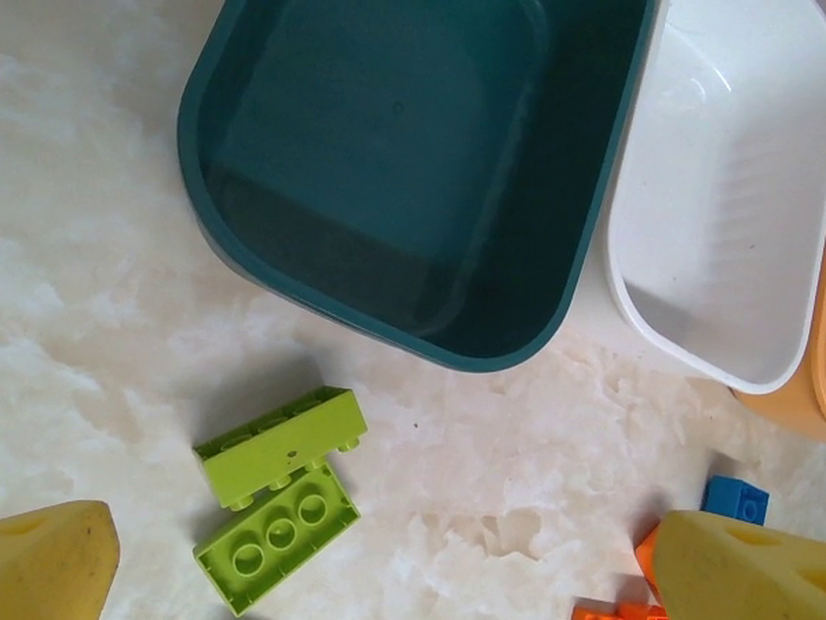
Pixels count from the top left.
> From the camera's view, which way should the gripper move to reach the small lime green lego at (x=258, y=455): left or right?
left
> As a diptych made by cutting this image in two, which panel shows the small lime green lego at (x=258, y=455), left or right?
left
